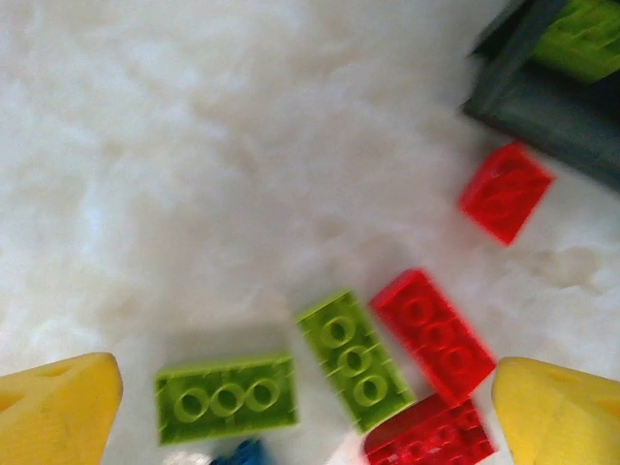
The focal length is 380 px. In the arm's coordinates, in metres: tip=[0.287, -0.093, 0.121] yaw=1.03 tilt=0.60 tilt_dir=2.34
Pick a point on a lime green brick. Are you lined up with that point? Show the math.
Lime green brick: pixel (579, 46)
Where the gripper would land if it went straight down: (270, 325)
Error right in the image ≈ 0.169 m
Error up in the image ≈ 0.156 m
Image right, in the arm's axes = (cos(yaw), sin(yaw)) = (cos(1.03), sin(1.03)) = (0.515, 0.857)
Image up, in the arm's axes = (-sin(yaw), cos(yaw)) = (-0.857, 0.515)
Move = error right × image right + error up × image up = 0.169 × (0.515, 0.857) + 0.156 × (-0.857, 0.515) = (-0.047, 0.225) m
Target = tip + move = (0.287, -0.093) + (-0.047, 0.225) = (0.240, 0.132) m
Distance to move = √((-0.047)² + 0.225²) = 0.230 m
Lined up (within 0.02 m)? 0.230 ≥ 0.02, so no
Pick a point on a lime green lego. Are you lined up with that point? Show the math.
Lime green lego: pixel (356, 362)
Where the gripper would land if it went straight down: (270, 325)
Error right in the image ≈ 0.040 m
Error up in the image ≈ -0.017 m
Image right, in the arm's axes = (cos(yaw), sin(yaw)) = (cos(1.03), sin(1.03)) = (0.515, 0.857)
Image up, in the arm's axes = (-sin(yaw), cos(yaw)) = (-0.857, 0.515)
Move = error right × image right + error up × image up = 0.040 × (0.515, 0.857) + (-0.017) × (-0.857, 0.515) = (0.035, 0.026) m
Target = tip + move = (0.287, -0.093) + (0.035, 0.026) = (0.322, -0.067) m
Distance to move = √(0.035² + 0.026²) = 0.044 m
Lined up (within 0.02 m)? 0.044 ≥ 0.02, so no
